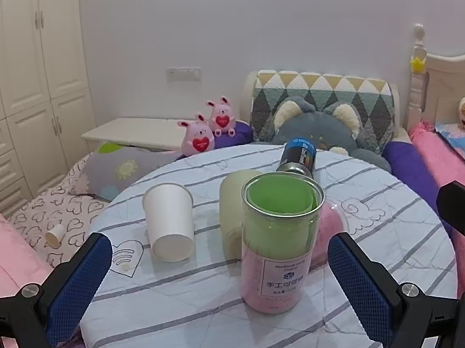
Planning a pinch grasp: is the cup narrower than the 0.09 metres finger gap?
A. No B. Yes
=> B
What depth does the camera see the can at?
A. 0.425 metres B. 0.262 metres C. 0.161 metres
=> A
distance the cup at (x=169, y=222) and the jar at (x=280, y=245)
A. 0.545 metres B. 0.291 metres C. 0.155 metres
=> C
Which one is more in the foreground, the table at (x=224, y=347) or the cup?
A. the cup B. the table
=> B
